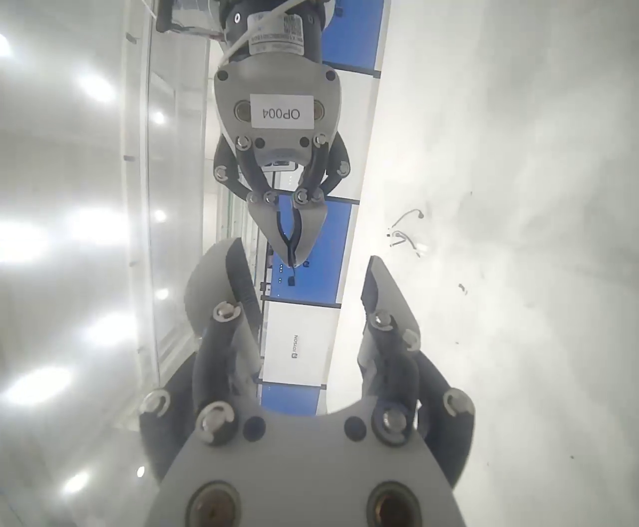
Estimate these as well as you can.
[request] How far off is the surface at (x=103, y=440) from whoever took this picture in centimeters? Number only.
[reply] 354
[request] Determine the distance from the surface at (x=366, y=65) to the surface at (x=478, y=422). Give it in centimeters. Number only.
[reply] 348
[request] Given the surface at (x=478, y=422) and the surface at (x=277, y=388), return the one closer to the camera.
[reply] surface at (x=478, y=422)
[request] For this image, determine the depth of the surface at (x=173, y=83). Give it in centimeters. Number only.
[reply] 399
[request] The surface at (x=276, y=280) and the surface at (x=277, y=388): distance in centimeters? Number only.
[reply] 184
